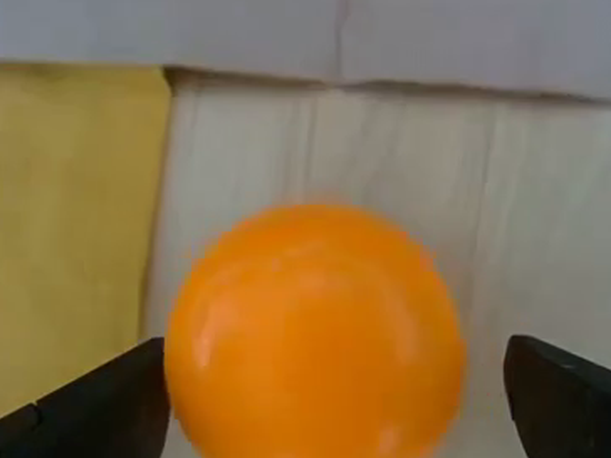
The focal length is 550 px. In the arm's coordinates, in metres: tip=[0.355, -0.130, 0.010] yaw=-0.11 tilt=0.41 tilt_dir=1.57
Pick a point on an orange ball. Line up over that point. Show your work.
Orange ball: pixel (313, 358)
Going straight down, the gripper lands at: (327, 365)
Gap right in the picture ≈ -0.003 m
Gap up in the picture ≈ 0.005 m
Picture right, in the arm's axes = (cos(yaw), sin(yaw)) = (cos(-0.11), sin(-0.11)) = (0.994, -0.110)
Picture up, in the arm's axes = (-sin(yaw), cos(yaw)) = (0.110, 0.994)
Move = gap right × picture right + gap up × picture up = -0.003 × (0.994, -0.110) + 0.005 × (0.110, 0.994) = (-0.002, 0.005) m
New position = tip + move = (0.355, -0.130) + (-0.002, 0.005) = (0.353, -0.125) m
Length of the move = √((-0.002)² + 0.005²) = 0.005 m
Lined up already (within 0.02 m)? 0.005 < 0.02, so yes
